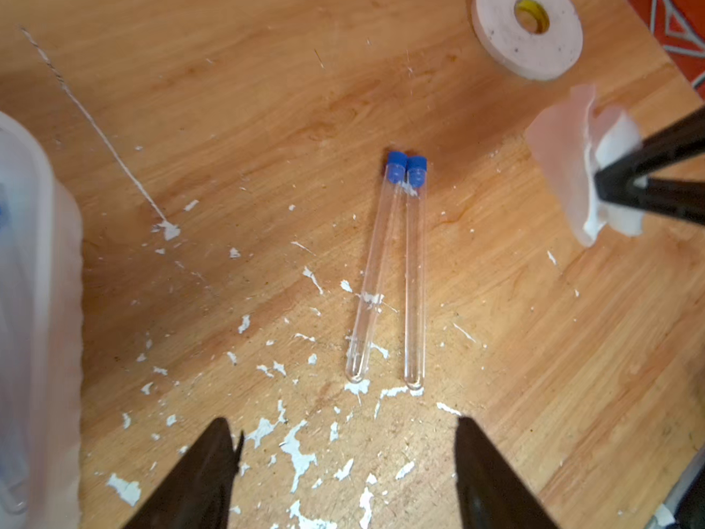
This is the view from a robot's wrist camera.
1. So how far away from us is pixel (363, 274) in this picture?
About 26.5 centimetres from the camera.
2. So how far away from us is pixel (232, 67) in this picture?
About 26.8 centimetres from the camera.
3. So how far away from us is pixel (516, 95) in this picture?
About 33.5 centimetres from the camera.
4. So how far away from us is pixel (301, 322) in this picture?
About 24.8 centimetres from the camera.
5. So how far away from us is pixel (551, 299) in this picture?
About 30.2 centimetres from the camera.
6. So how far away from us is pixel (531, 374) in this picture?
About 28.5 centimetres from the camera.
